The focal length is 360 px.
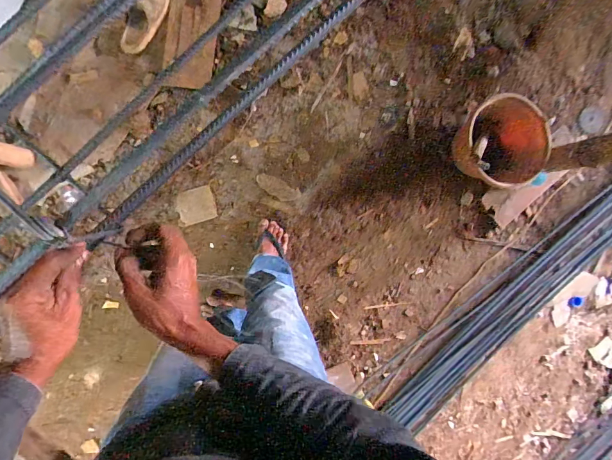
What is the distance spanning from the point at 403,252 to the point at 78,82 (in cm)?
124.1

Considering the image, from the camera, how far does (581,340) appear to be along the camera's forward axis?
4.411 feet

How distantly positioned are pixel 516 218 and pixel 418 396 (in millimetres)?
715

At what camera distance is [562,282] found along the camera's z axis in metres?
1.310

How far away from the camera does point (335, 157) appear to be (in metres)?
1.252

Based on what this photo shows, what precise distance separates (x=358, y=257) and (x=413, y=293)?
0.228 m

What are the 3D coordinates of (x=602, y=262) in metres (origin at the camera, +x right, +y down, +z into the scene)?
(1.033, 0.113, 1.266)

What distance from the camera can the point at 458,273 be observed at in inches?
49.31

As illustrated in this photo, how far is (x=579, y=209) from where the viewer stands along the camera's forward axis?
122.8 centimetres

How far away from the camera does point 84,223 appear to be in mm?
1245

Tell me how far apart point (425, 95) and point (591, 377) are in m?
1.200

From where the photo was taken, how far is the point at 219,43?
48.37 inches

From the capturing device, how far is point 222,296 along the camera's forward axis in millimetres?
1224

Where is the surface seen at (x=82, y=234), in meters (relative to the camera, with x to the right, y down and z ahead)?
(-0.765, 0.014, 1.245)

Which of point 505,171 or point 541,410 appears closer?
point 505,171

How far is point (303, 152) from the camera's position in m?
1.251

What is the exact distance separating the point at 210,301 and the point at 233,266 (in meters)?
0.138

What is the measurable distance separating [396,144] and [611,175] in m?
0.686

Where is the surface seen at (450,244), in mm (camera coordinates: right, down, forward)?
(510, 51, 1287)
